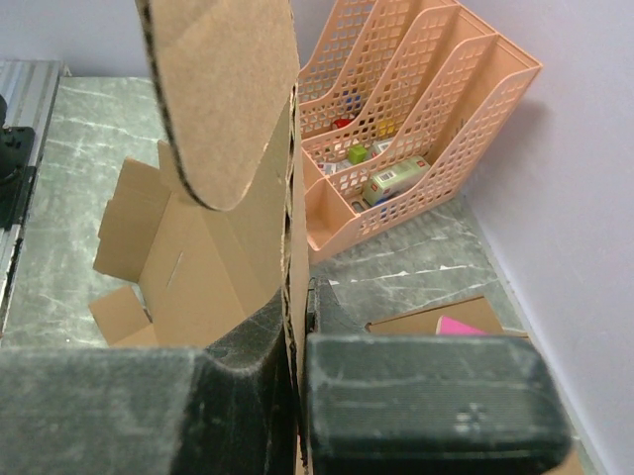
1. If a hook dragged the box at (203,228) horizontally until it reached the nearer side edge of the picture, would it move left or right?
[a] right
[b] left
b
2. Would shoving the box at (203,228) leftward bring it closer to the middle of the picture?
[a] no
[b] yes
a
